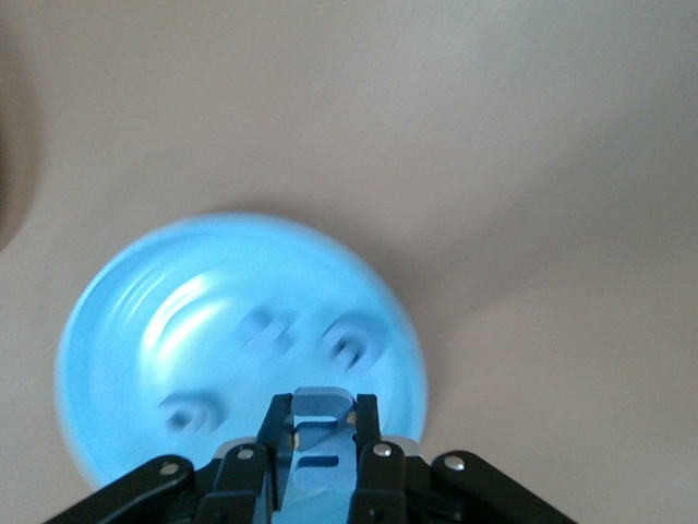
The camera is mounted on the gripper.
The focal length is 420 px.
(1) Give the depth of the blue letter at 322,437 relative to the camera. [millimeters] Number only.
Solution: 144
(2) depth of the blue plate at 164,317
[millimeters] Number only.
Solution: 239
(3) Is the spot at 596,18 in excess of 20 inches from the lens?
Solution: nope
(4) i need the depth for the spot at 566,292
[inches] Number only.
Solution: 9.3
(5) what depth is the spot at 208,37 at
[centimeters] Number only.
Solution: 21.8
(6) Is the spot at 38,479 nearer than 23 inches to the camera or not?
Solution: yep
